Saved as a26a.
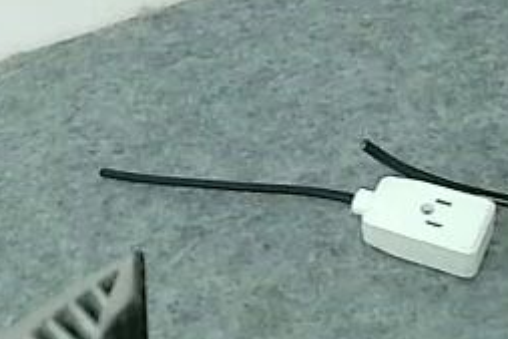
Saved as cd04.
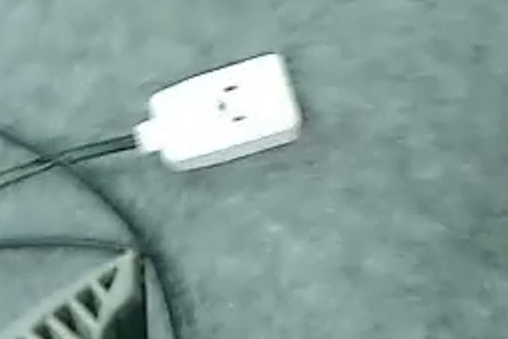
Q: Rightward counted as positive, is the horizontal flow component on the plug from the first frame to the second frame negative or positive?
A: Negative
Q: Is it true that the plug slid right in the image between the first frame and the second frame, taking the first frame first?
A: No
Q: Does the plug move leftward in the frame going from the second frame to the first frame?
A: No
